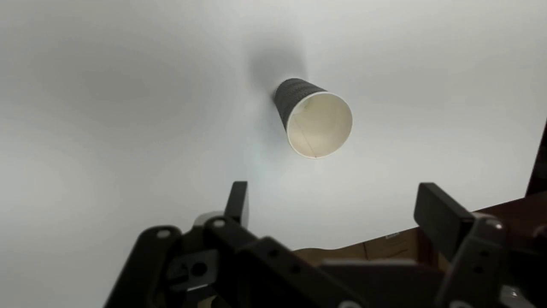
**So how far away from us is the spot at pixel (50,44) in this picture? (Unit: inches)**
15.7 inches

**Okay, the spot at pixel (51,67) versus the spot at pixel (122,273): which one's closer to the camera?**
the spot at pixel (122,273)

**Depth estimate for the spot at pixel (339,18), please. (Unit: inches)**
18.3 inches

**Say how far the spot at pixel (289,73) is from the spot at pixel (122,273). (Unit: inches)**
17.1 inches

